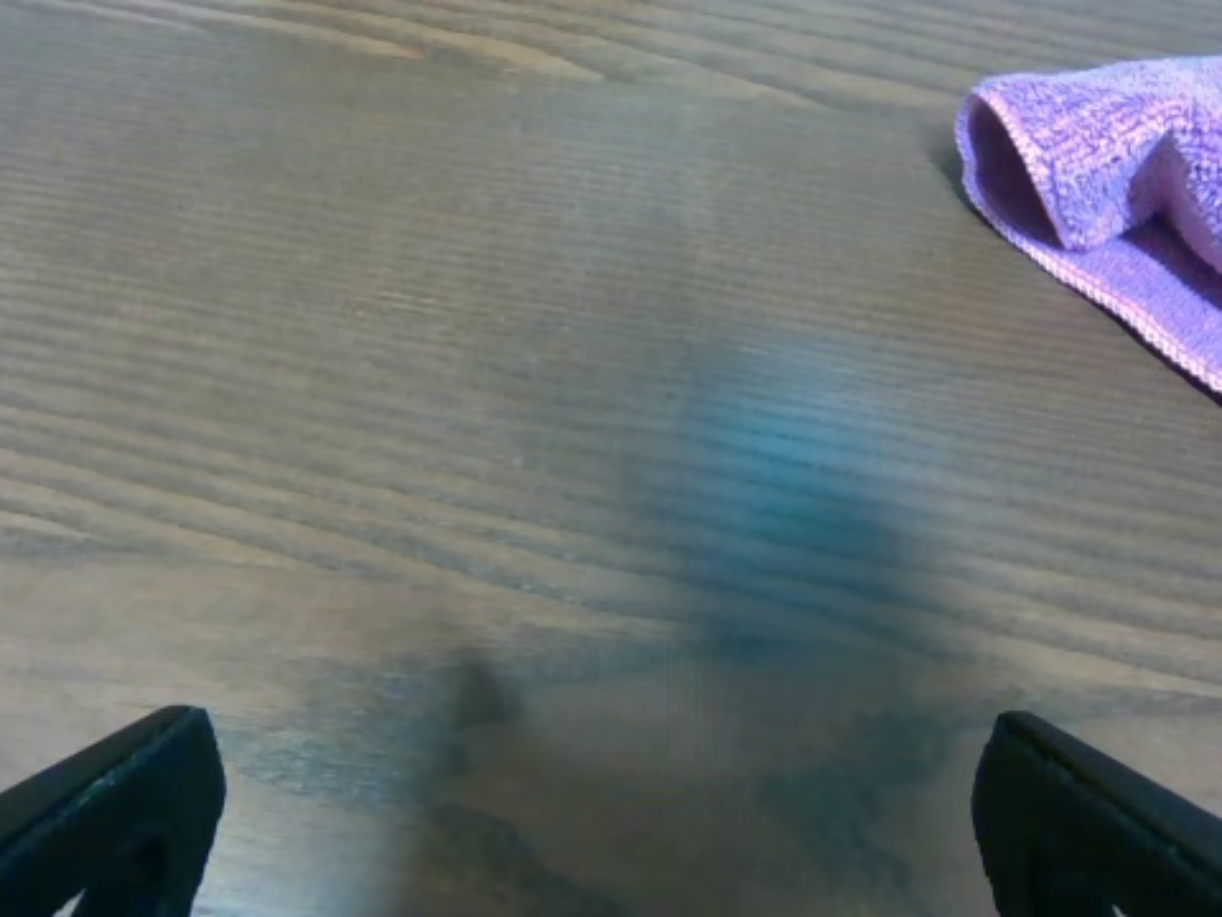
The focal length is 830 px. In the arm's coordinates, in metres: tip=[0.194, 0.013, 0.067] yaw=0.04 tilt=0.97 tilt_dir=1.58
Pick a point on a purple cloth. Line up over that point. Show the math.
Purple cloth: at (1187, 179)
Where the gripper would land: (568, 825)
Gap right in the picture: about 0.163 m
Gap up in the picture: about 0.158 m
Picture right, in the arm's axes = (cos(yaw), sin(yaw)) = (cos(0.04), sin(0.04)) = (0.999, 0.040)
Picture up, in the arm's axes = (-sin(yaw), cos(yaw)) = (-0.040, 0.999)
Move = gap right * picture right + gap up * picture up = 0.163 * (0.999, 0.040) + 0.158 * (-0.040, 0.999) = (0.157, 0.164) m
Goal = tip + move = (0.194, 0.013) + (0.157, 0.164) = (0.351, 0.177) m
Distance to move = sqrt(0.157^2 + 0.164^2) = 0.227 m
Lined up to begin with (within 0.02 m)? 0.227 >= 0.02, so no
